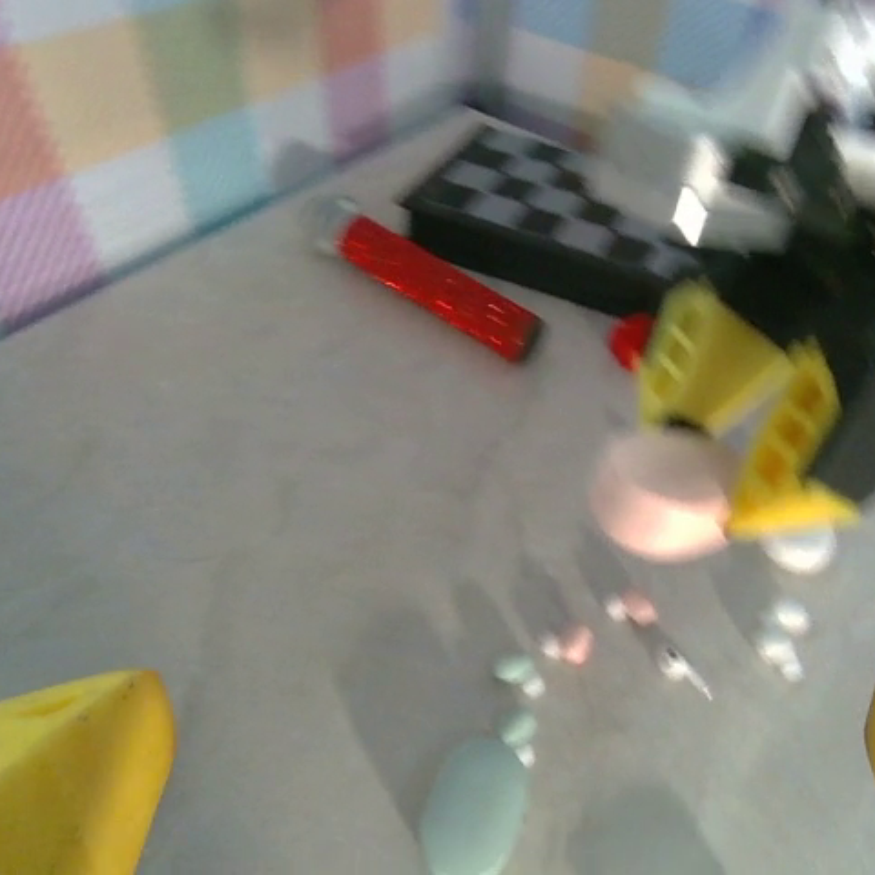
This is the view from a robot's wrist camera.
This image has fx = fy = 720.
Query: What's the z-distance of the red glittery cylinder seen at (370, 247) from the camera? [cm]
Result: Looks like 56.6 cm.
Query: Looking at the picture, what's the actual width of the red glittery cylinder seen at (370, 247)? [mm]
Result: Approximately 38 mm.
